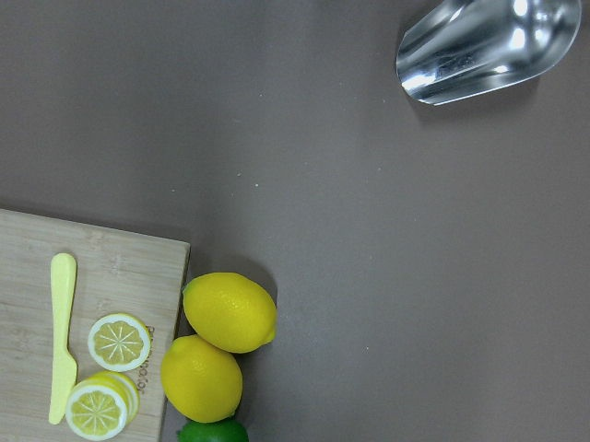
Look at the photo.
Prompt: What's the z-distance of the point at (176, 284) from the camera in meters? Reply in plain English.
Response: 0.403 meters, roughly.

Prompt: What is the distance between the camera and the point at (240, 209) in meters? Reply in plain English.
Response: I'd say 0.410 meters.

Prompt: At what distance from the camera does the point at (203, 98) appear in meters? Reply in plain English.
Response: About 0.395 meters.

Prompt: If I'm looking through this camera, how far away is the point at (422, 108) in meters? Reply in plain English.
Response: I'd estimate 0.400 meters.

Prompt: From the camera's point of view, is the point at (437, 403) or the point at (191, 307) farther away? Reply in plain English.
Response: Looks like the point at (437, 403).

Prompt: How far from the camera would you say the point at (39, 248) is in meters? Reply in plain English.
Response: Its depth is about 0.397 meters.

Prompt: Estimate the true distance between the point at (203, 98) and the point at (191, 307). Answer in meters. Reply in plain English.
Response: Approximately 0.190 meters.

